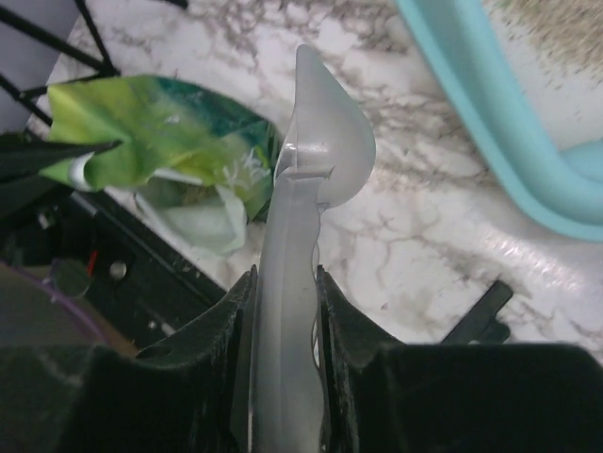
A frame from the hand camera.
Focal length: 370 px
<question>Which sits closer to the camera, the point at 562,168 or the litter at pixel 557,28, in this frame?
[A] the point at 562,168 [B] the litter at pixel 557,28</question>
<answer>A</answer>
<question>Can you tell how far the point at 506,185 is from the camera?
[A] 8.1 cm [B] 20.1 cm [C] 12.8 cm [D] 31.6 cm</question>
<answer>D</answer>
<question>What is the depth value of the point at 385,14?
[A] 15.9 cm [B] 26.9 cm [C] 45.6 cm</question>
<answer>C</answer>
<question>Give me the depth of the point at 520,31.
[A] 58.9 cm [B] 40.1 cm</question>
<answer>B</answer>
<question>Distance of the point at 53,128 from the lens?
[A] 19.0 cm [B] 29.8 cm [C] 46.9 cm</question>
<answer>B</answer>
